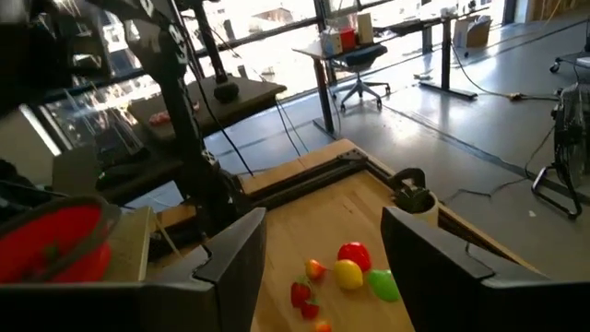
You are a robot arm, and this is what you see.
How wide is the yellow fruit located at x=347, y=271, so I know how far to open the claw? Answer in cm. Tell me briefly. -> 4.4 cm
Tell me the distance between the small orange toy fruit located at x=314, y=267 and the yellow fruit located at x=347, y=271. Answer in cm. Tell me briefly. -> I'd say 6.0 cm.
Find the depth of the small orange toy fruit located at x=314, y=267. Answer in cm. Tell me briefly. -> That's 50.4 cm.
